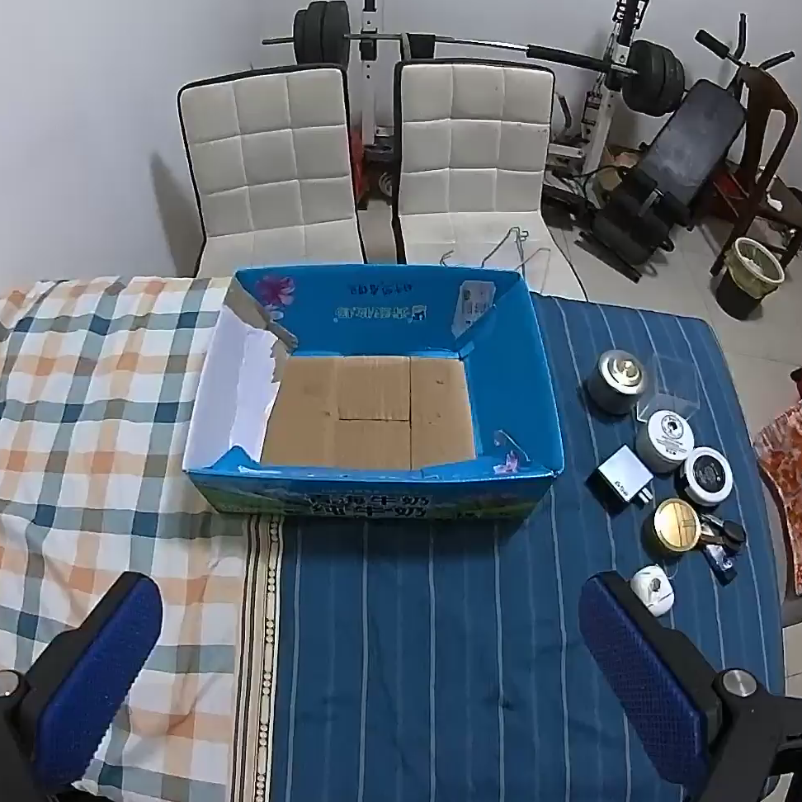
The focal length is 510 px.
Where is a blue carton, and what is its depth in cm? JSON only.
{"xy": [473, 317], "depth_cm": 58.8}
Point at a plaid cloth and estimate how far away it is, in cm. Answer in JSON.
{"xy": [60, 410], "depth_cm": 59.8}
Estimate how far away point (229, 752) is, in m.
0.40
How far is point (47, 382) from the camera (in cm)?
61.4
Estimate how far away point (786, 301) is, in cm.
174.6
